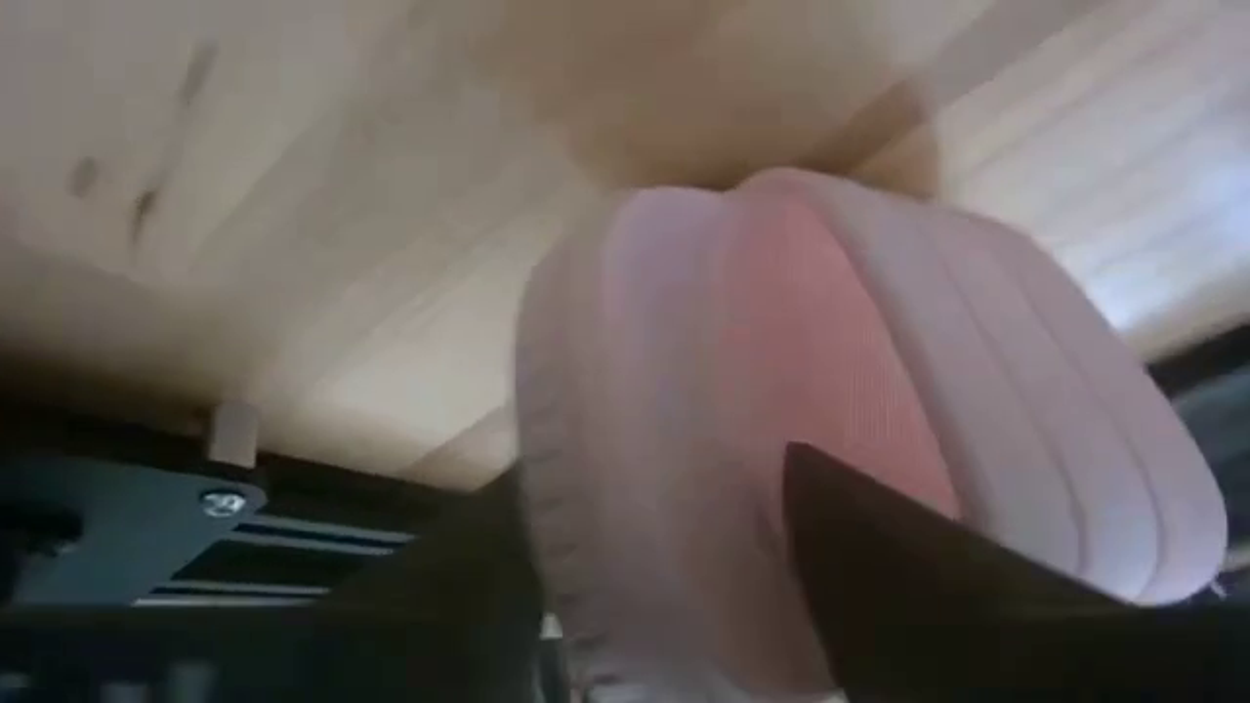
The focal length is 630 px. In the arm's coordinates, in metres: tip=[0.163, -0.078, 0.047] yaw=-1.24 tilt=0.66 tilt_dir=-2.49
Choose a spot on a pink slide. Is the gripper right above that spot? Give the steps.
Pink slide: pixel (801, 309)
Going straight down, the gripper lands at: (611, 238)
Error right in the picture ≈ 0.024 m
Error up in the picture ≈ 0.016 m (as if seen from straight overhead; perspective puts the point's pixel below the landing spot)
Picture right, in the arm's axes = (cos(yaw), sin(yaw)) = (cos(-1.24), sin(-1.24)) = (0.325, -0.946)
Picture up, in the arm's axes = (-sin(yaw), cos(yaw)) = (0.946, 0.325)
Move = error right · picture right + error up · picture up = 0.024 · (0.325, -0.946) + 0.016 · (0.946, 0.325) = (0.023, -0.018) m
New position = tip + move = (0.163, -0.078) + (0.023, -0.018) = (0.186, -0.096) m
Distance to move = √(0.023² + (-0.018)²) = 0.029 m
Lined up (within 0.02 m)? 0.029 ≥ 0.02, so no
